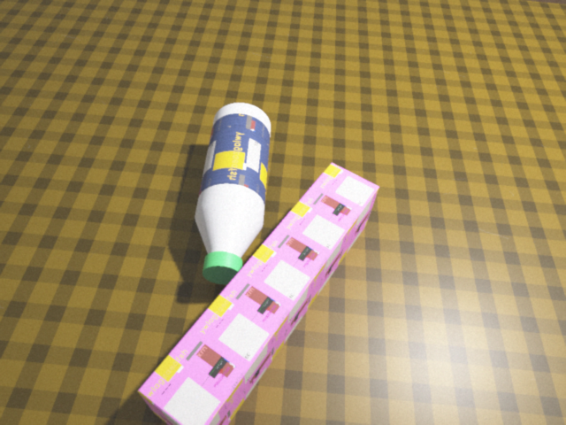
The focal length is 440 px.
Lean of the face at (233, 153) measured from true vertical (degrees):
88
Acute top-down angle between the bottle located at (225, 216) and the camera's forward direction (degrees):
2
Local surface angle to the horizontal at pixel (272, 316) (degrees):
0
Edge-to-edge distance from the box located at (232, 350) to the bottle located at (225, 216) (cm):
0.7
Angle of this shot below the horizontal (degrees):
53
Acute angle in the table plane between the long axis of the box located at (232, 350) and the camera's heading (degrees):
30
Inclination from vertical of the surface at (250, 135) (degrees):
65
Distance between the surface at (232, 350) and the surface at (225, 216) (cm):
11.0
